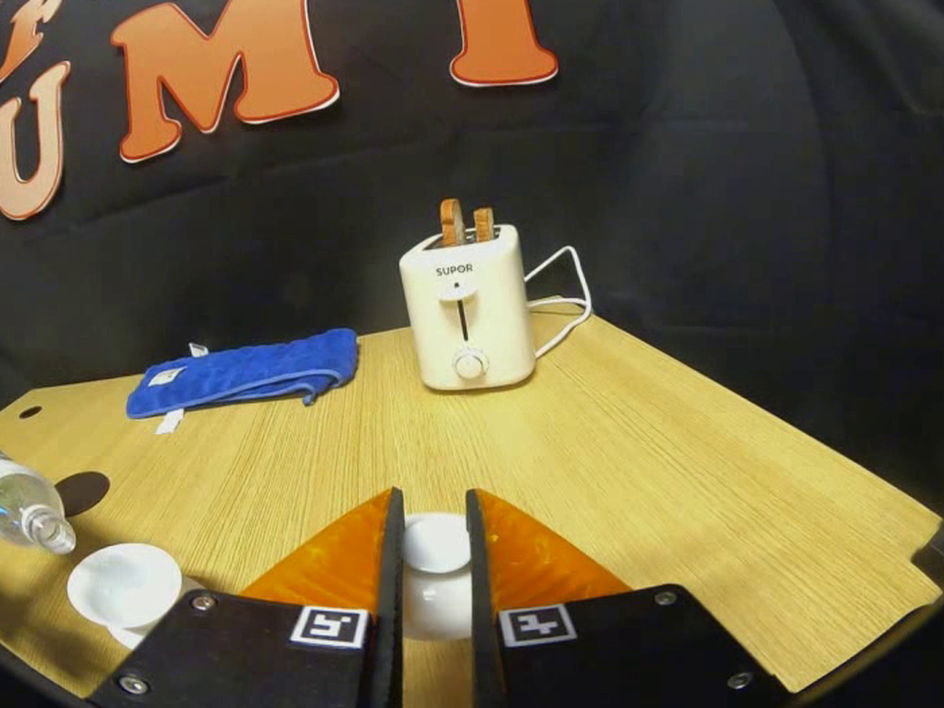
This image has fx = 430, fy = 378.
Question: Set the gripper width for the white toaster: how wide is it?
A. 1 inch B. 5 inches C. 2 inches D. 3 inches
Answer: B

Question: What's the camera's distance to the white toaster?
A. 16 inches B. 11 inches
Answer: A

